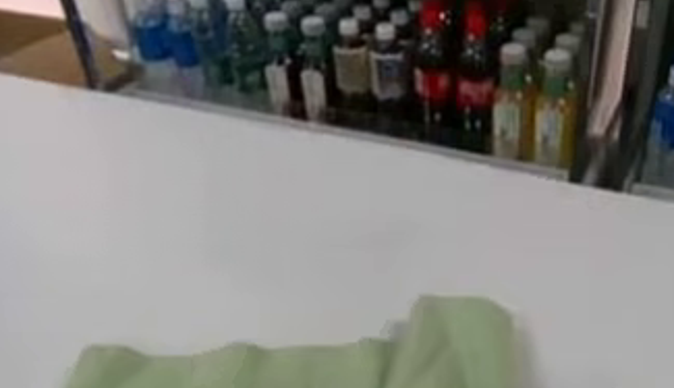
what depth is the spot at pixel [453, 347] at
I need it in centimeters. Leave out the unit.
23.7
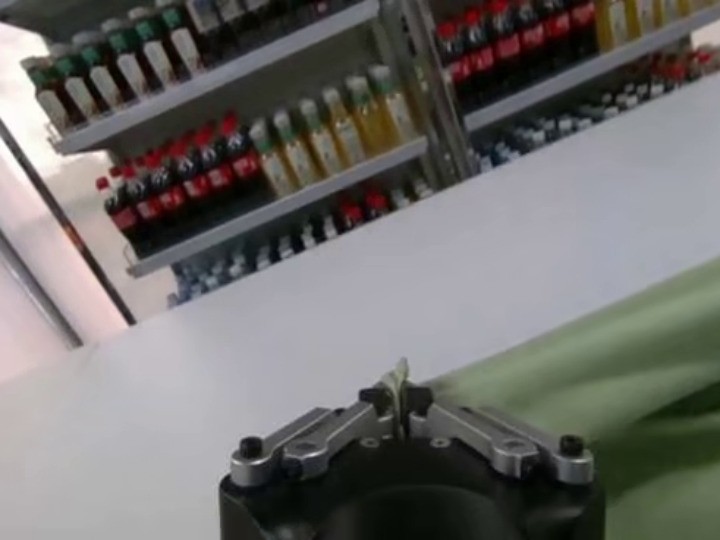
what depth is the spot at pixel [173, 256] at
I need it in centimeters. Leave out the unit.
132.0
